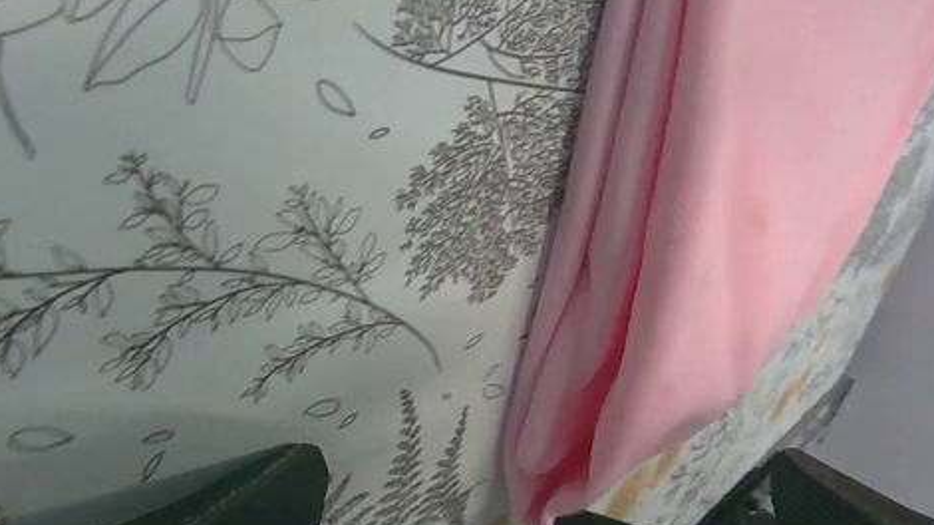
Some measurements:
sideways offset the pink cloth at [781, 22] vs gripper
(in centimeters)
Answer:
right 5.6
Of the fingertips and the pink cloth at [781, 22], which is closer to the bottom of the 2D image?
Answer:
The fingertips
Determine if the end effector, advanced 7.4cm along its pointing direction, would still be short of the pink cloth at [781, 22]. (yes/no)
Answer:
Yes
